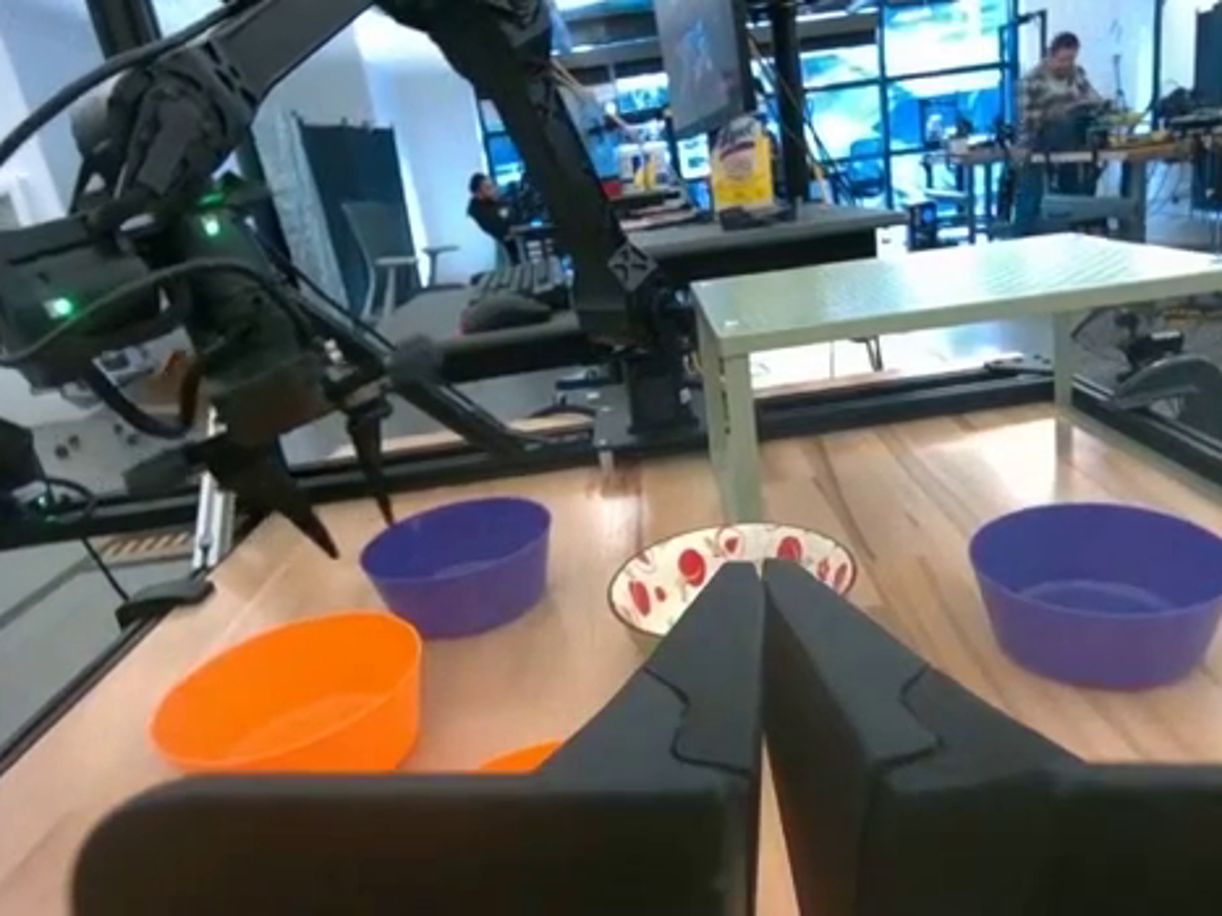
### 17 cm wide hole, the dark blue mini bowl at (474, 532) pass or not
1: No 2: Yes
2

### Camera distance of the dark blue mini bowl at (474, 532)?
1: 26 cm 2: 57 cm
2

